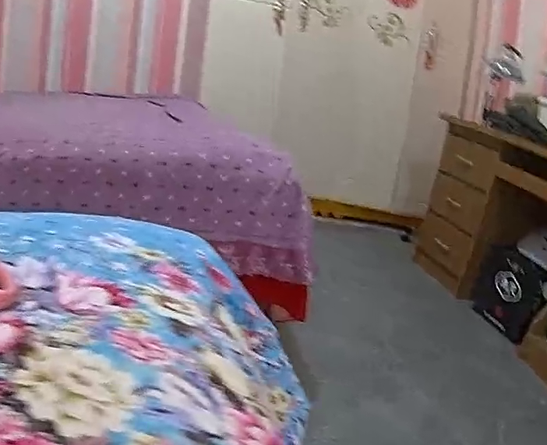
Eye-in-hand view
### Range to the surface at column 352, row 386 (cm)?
117.3 cm.

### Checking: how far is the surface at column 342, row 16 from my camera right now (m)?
2.411 m.

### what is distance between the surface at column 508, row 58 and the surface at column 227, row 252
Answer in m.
1.777 m.

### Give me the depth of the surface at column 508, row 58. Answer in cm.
198.0 cm.

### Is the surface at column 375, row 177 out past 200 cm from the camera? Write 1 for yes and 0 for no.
1

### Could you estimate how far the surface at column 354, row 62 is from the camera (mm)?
2504 mm.

